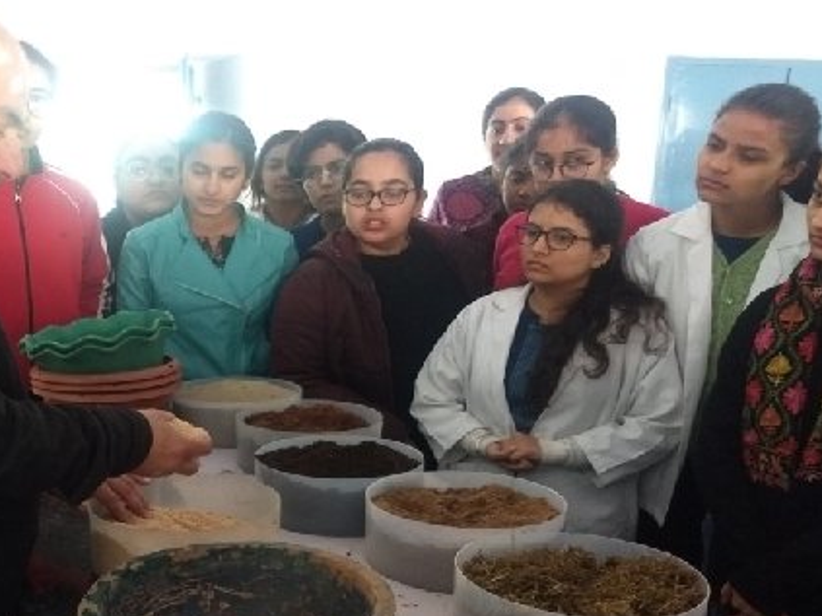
Query: Is the white plastic tub located at (440,541) nearer the camera than the woman wearing eyeglasses located at (560,368), or is it the reverse?
Result: the white plastic tub
Query: From where the camera stands, is the surface at (119,597) or the surface at (422,300) closer?
Result: the surface at (119,597)
Query: Could you figure out which of the surface at (249,300) and the black plastic tub located at (241,609) is farther away?
Result: the surface at (249,300)
Query: camera to the surface at (76,232) distance pls
Measure in feet.
Result: 11.2 ft
